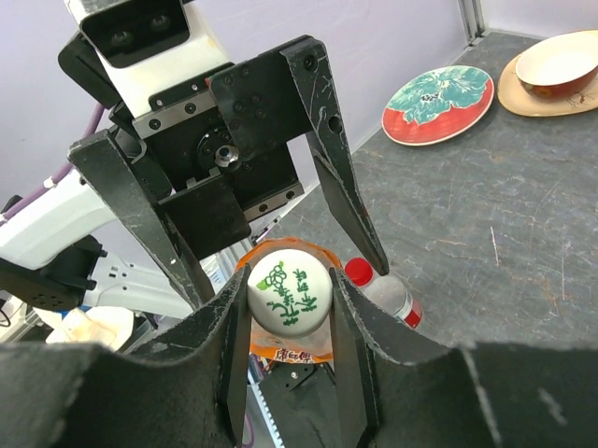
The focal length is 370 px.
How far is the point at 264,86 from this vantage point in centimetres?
19.0

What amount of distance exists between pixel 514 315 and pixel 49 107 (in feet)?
2.490

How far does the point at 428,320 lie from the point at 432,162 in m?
0.306

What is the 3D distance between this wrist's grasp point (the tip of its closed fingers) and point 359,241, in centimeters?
6.0

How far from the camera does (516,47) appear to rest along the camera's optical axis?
0.734m

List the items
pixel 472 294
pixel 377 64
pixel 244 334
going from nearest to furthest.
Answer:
pixel 244 334, pixel 472 294, pixel 377 64

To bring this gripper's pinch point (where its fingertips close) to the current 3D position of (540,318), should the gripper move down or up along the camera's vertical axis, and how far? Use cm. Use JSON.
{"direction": "down", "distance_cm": 9.9}

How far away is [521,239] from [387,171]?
0.284m

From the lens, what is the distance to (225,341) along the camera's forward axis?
3.49 inches

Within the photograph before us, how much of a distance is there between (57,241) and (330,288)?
363 millimetres

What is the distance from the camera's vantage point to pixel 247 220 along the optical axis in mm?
230

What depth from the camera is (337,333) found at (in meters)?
0.118

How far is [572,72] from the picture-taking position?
0.578 m

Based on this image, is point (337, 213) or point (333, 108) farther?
point (337, 213)

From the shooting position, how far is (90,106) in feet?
1.997

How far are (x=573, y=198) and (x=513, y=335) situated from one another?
222 millimetres

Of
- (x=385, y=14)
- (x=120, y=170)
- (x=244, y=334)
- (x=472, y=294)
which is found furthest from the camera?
(x=385, y=14)

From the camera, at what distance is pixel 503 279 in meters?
0.509

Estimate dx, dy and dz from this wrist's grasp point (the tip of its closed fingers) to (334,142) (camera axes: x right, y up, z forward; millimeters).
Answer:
(22, 64, 42)

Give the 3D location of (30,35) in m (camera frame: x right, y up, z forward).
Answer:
(-0.388, 0.276, 0.526)

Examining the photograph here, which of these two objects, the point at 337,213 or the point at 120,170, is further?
the point at 337,213

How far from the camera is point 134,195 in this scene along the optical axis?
0.177 meters

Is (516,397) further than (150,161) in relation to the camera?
No

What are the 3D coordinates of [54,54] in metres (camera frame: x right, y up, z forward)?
(-0.370, 0.259, 0.550)

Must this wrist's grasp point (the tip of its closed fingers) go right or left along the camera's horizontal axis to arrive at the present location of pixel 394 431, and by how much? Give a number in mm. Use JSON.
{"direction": "right", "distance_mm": 19}

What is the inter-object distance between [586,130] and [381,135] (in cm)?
35.9

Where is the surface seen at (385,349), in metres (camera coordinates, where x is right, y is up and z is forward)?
(0.017, -0.024, 0.071)
